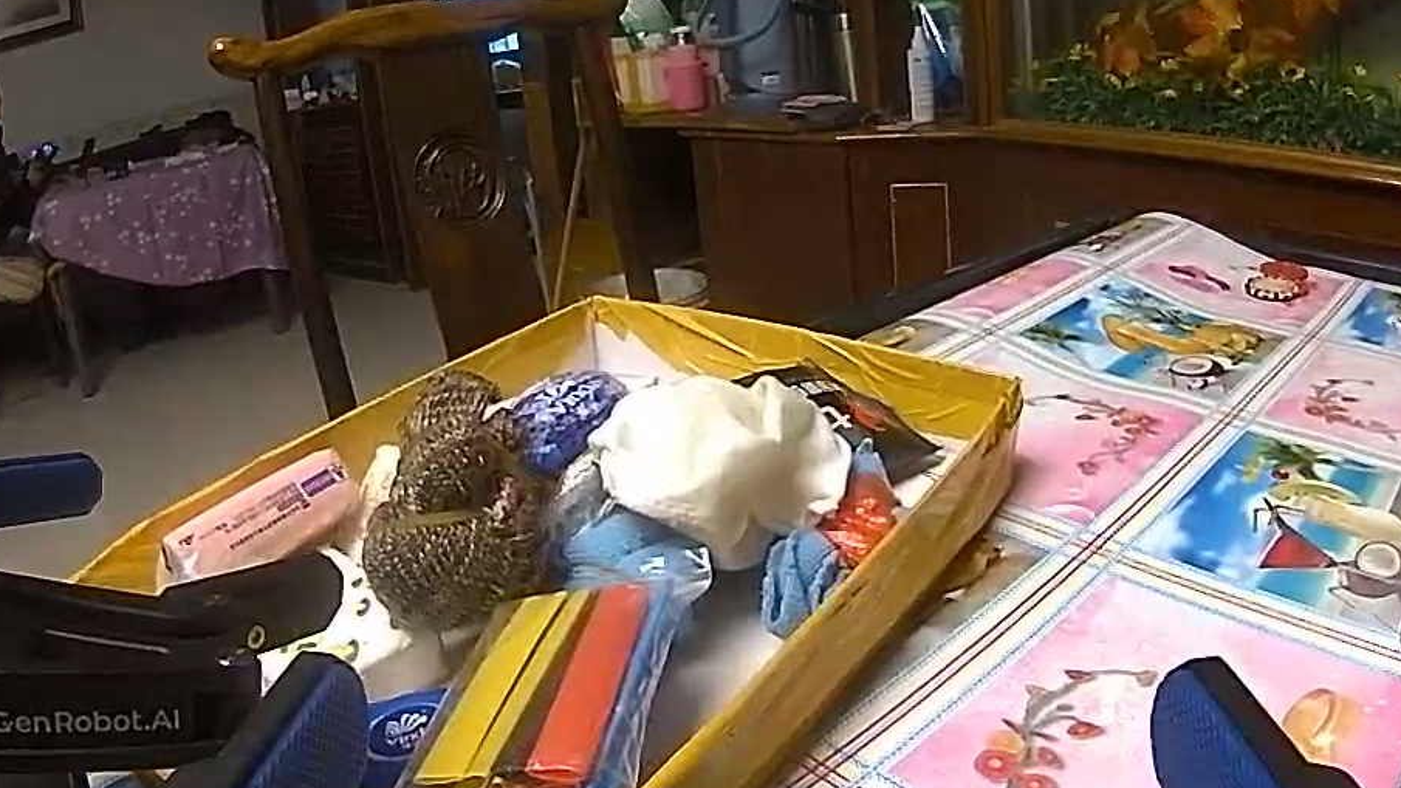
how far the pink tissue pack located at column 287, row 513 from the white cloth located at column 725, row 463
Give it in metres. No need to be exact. Straight line: 0.16 metres.
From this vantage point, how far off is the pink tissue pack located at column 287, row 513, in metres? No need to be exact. The pink tissue pack located at column 287, row 513 sits about 0.30 metres away.
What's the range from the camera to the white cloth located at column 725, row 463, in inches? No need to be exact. It's roughly 11 inches from the lens.
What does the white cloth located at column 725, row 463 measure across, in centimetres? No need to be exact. 7 centimetres
